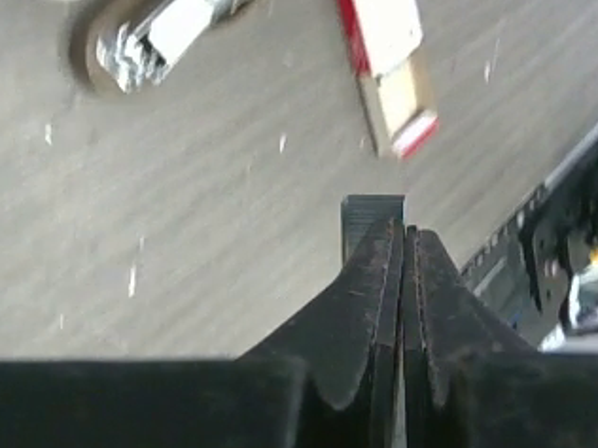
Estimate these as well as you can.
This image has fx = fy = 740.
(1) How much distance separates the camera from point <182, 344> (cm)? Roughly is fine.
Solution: 28 cm
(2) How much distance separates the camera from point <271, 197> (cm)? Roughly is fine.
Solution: 30 cm
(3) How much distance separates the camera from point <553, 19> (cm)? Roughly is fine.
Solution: 45 cm
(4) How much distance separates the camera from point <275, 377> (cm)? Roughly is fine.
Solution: 4 cm
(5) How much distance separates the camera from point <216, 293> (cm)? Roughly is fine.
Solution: 29 cm
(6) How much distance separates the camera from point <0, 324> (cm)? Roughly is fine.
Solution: 23 cm
